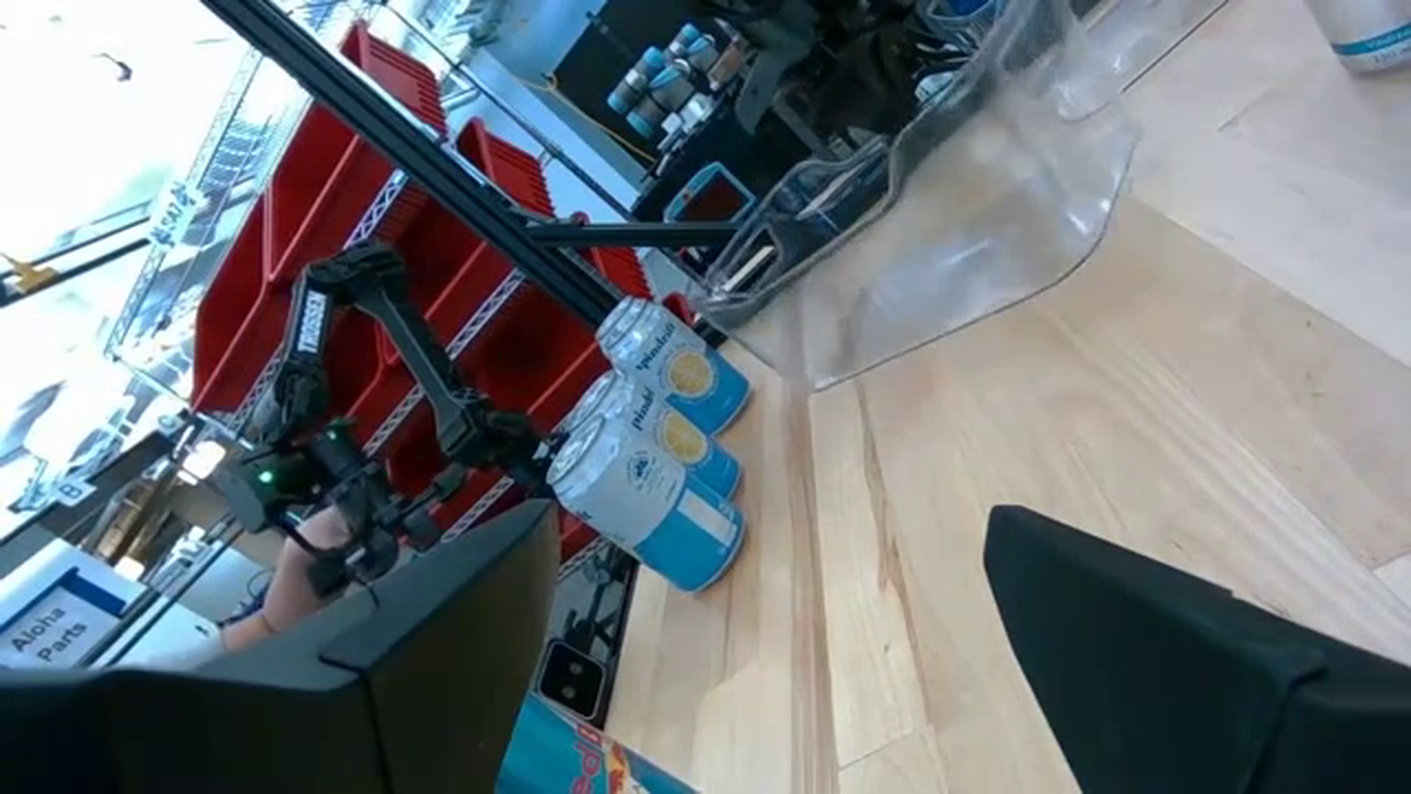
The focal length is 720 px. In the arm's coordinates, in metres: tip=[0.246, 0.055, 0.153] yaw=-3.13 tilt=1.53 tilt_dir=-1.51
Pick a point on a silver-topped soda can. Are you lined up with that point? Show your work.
Silver-topped soda can: pixel (625, 486)
Spot straight below the gripper: below the image
Error right in the image ~ -0.161 m
Error up in the image ~ 0.276 m
Image right, in the arm's axes = (cos(yaw), sin(yaw)) = (cos(-3.13), sin(-3.13)) = (-1.000, -0.012)
Image up, in the arm's axes = (-sin(yaw), cos(yaw)) = (0.012, -1.000)
Move = error right * image right + error up * image up = -0.161 * (-1.000, -0.012) + 0.276 * (0.012, -1.000) = (0.164, -0.274) m
Target = tip + move = (0.246, 0.055) + (0.164, -0.274) = (0.410, -0.219) m
Distance to move = sqrt(0.164**2 + (-0.274)**2) = 0.319 m
Lined up (within 0.02 m)? 0.319 >= 0.02, so no
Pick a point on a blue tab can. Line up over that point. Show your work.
Blue tab can: pixel (561, 757)
Spot straight below the gripper: below the image
Error right in the image ~ -0.149 m
Error up in the image ~ 0.076 m
Image right, in the arm's axes = (cos(yaw), sin(yaw)) = (cos(-3.13), sin(-3.13)) = (-1.000, -0.012)
Image up, in the arm's axes = (-sin(yaw), cos(yaw)) = (0.012, -1.000)
Move = error right * image right + error up * image up = -0.149 * (-1.000, -0.012) + 0.076 * (0.012, -1.000) = (0.150, -0.074) m
Target = tip + move = (0.246, 0.055) + (0.150, -0.074) = (0.396, -0.019) m
Distance to move = sqrt(0.150**2 + (-0.074)**2) = 0.167 m
Lined up to begin with (within 0.02 m)? 0.167 >= 0.02, so no
